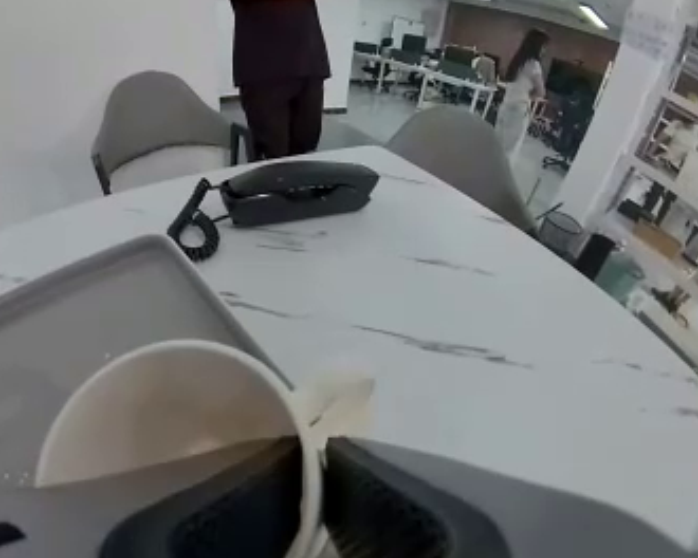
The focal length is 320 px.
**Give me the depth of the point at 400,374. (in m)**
About 0.246m.

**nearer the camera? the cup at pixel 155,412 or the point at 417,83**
It's the cup at pixel 155,412.

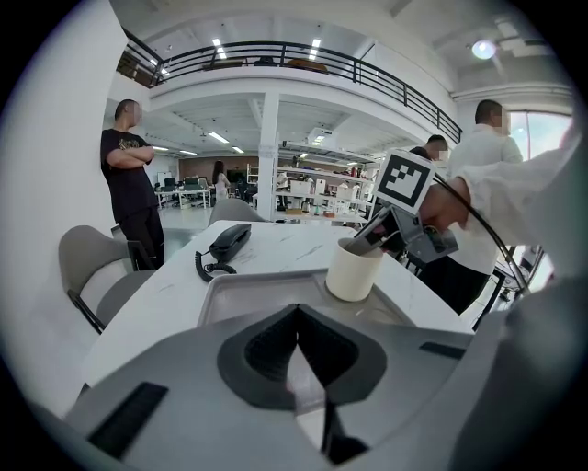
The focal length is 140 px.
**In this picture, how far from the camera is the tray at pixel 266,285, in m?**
0.255m, roughly.

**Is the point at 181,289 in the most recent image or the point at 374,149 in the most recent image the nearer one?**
It's the point at 181,289 in the most recent image.

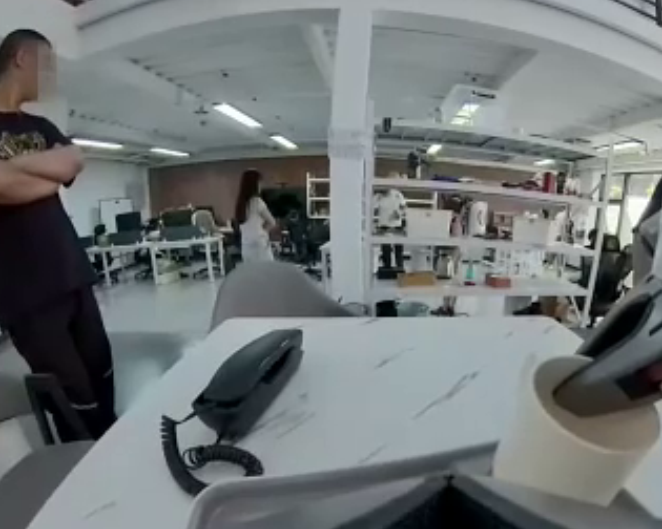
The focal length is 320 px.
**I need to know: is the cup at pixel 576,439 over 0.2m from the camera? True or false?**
False

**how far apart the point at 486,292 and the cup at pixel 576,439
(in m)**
The distance is about 2.510m.

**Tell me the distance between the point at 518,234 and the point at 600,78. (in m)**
It comes to 2.044m.

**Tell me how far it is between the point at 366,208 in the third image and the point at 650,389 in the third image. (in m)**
Approximately 2.276m.

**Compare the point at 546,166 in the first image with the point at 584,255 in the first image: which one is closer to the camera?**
The point at 584,255 in the first image is the nearer one.

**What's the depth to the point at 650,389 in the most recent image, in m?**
The camera is 0.098m from the point at 650,389 in the most recent image.

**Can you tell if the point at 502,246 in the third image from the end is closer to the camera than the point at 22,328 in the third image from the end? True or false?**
False

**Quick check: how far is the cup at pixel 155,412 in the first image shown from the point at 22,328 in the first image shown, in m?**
Looks like 0.218m.

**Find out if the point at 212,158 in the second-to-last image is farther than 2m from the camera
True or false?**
True

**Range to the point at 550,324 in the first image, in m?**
It's about 0.320m away.

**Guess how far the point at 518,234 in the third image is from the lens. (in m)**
Depth: 2.230m.

